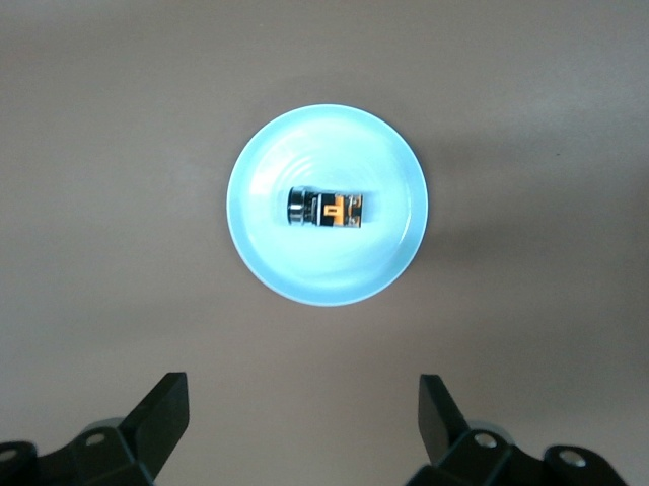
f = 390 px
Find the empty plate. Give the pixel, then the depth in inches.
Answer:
This photo doesn't show any empty plate.
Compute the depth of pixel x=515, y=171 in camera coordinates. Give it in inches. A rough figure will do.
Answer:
approx. 14 inches
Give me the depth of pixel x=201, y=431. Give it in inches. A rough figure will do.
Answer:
approx. 17 inches
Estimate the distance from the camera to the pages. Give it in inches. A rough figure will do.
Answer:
I can't see the pages here.
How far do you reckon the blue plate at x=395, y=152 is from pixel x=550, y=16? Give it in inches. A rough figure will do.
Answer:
approx. 7 inches
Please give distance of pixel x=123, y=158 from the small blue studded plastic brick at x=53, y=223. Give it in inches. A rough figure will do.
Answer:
The camera can't see the small blue studded plastic brick from here.
